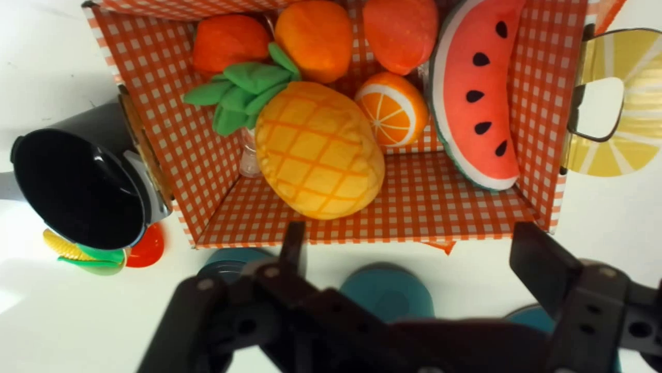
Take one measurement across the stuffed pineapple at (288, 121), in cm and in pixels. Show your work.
Physical span ≈ 13.0 cm
Opposite edges: (233, 65), (369, 203)
Span in pixels = √((369 − 233)² + (203 − 65)²) = 194 px
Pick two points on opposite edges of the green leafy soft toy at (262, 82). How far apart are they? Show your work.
Physical span ≈ 6.8 cm
Opposite edges: (214, 114), (293, 63)
Span in pixels = √((293 − 214)² + (114 − 63)²) = 94 px
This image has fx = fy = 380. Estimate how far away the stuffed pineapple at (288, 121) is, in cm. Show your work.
Depth = focal length × physical span / span in pixels = 380 × 13.0 / 194 = 25.5 cm
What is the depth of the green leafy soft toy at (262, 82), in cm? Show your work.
Depth = focal length × physical span / span in pixels = 380 × 6.8 / 94 = 27.5 cm
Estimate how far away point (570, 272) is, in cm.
12.2
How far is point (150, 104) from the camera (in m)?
0.253
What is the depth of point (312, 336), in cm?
9.1
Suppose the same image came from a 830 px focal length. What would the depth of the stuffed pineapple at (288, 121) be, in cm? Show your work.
Depth = focal length × physical span / span in pixels = 830 × 13.0 / 194 = 55.6 cm
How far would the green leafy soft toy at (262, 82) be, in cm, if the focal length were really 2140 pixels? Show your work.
Depth = focal length × physical span / span in pixels = 2140 × 6.8 / 94 = 154.8 cm
